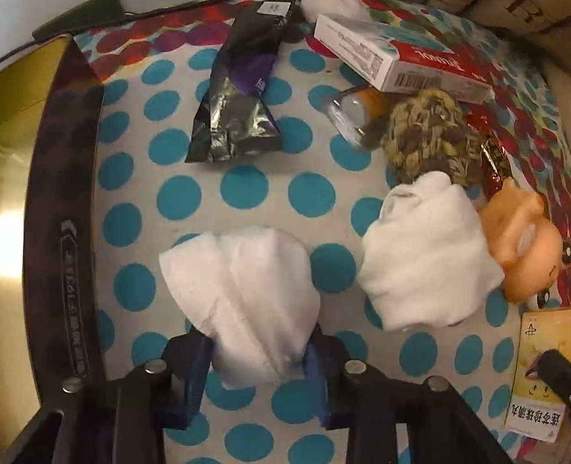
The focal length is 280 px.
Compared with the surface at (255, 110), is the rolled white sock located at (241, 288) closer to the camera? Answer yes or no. Yes.
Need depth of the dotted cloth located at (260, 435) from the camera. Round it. 11cm.
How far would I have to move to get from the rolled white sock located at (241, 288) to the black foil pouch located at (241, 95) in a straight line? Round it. 9cm.
